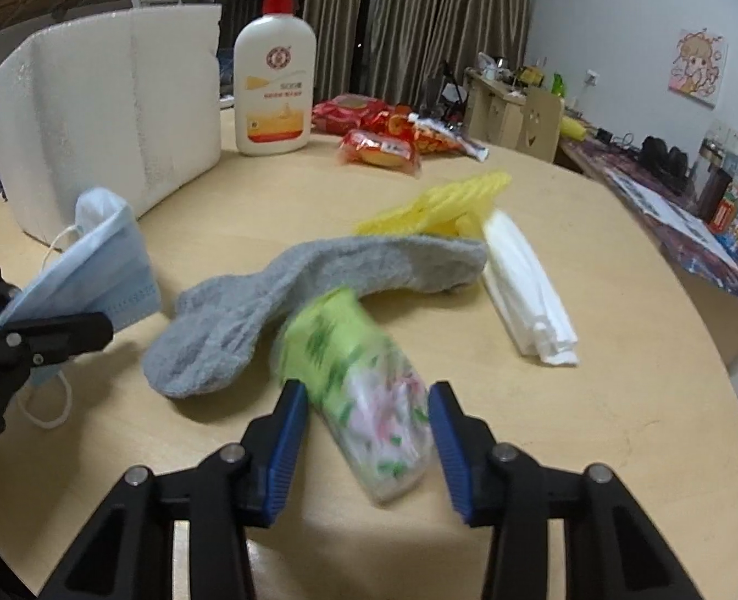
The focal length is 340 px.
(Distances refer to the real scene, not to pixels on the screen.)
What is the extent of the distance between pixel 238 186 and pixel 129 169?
9.6cm

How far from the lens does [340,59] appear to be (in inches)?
111.42

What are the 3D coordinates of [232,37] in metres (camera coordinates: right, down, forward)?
(-1.516, -2.921, 2.667)

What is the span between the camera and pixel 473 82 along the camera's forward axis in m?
2.114

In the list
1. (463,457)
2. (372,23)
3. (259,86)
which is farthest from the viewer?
(372,23)

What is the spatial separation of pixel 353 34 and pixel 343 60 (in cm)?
31.6

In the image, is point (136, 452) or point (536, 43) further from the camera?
point (536, 43)

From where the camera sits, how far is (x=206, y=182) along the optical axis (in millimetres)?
257

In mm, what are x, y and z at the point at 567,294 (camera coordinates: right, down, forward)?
(139, -4, 206)

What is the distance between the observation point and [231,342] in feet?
0.372

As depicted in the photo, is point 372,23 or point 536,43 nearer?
point 536,43

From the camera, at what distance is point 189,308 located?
0.457 ft

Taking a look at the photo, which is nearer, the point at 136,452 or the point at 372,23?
the point at 136,452

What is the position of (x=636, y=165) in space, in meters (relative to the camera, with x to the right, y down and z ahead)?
(0.815, -0.411, 0.721)

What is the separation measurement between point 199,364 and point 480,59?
2.971 metres

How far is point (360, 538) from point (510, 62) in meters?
3.705

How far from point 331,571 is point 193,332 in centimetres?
10.1

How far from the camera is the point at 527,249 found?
194 millimetres

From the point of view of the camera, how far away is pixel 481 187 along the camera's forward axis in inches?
7.83

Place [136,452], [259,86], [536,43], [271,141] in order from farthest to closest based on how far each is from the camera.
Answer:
1. [536,43]
2. [271,141]
3. [259,86]
4. [136,452]

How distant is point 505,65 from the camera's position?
7.687 feet

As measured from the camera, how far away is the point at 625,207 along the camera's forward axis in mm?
422

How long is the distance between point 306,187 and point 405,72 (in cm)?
334.2
